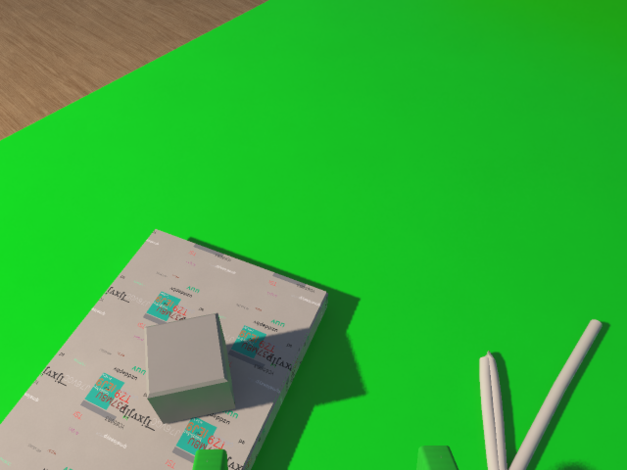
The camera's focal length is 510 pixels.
Which object, the cube located at (187, 368) or pixel (459, 2), has more distance to the camera?
Pixel (459, 2).
Give the depth of the book located at (108, 367) relative to the camera.
~259 millimetres.
In terms of distance from the camera, does pixel (194, 61) exceed pixel (379, 287)? True or false?
True.
What depth would a depth sensor at the camera report for pixel (423, 105)?
~426 millimetres.
For this image, determine the depth of pixel (71, 438).
~236 millimetres.
Can you tell how far pixel (114, 11) is from the camera?
~1747 millimetres.
Please tell me the depth of pixel (259, 57) as seen from the camera.
~471 millimetres.
